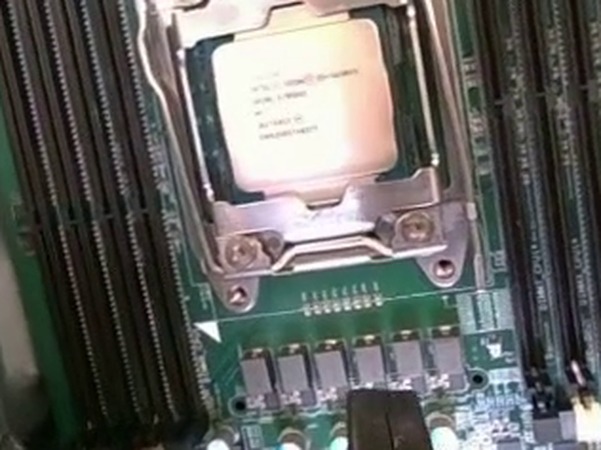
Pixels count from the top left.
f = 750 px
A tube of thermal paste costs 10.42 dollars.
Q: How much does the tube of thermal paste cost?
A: 10.42 dollars
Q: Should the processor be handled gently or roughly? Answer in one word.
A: Gently
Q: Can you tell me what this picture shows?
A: It shows a green computer motherboard with a processor held in a metal frame, long dark memory slots on both sides, and a dark gripper tip at the bottom edge.
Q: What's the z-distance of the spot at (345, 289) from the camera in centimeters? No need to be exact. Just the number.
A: 20
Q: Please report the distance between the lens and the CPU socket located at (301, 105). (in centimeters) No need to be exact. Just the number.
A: 19
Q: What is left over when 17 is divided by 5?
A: The remainder is 2.
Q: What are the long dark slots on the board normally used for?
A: They hold memory modules for the computer.
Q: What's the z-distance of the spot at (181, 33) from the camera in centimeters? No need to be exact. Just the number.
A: 19
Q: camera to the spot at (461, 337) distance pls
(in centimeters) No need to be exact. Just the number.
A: 20
